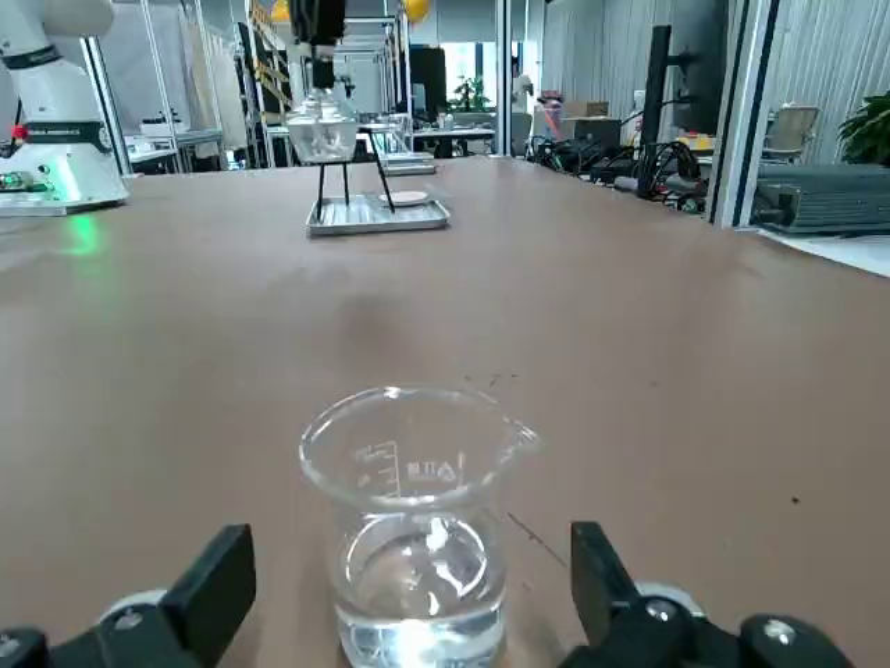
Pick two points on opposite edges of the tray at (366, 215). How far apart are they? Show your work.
Physical span ≈ 20.5 cm
Edges: (307, 217), (444, 208)
Span in pixels = sqrt((444 - 307)^2 + (217 - 208)^2) = 137 px
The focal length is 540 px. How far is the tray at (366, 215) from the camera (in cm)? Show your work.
Depth = focal length * physical span / span in pixels = 540 * 20.5 / 137 = 80.8 cm
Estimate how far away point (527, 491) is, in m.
0.230
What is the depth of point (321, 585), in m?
0.188
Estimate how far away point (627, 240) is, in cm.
65.1
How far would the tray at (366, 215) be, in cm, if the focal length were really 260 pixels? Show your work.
Depth = focal length * physical span / span in pixels = 260 * 20.5 / 137 = 38.9 cm
